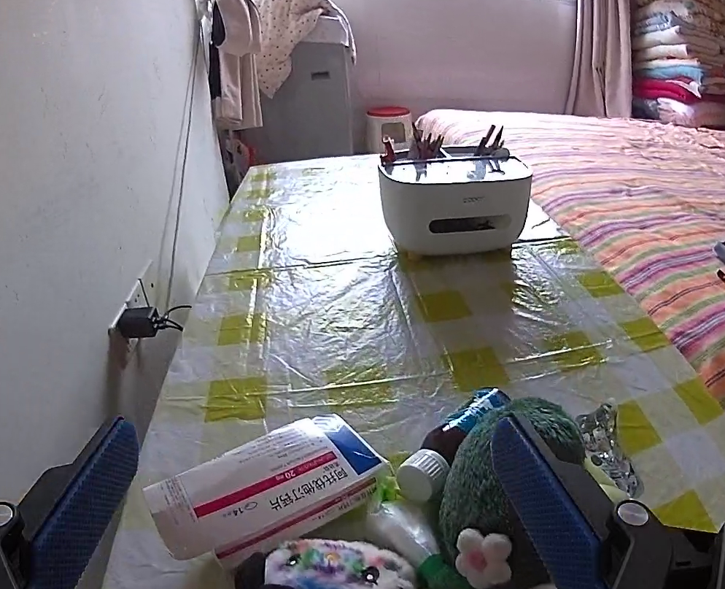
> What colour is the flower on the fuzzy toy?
The flower is pink.
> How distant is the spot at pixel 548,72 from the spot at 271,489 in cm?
Around 311.7 cm.
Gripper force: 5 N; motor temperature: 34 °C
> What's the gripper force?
The gripper force is 5 N.
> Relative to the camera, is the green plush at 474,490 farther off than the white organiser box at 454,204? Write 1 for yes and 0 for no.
0
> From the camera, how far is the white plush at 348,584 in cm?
Around 20.2 cm.
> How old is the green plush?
I can't tell its age from the photo.
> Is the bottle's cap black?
No, it's white.
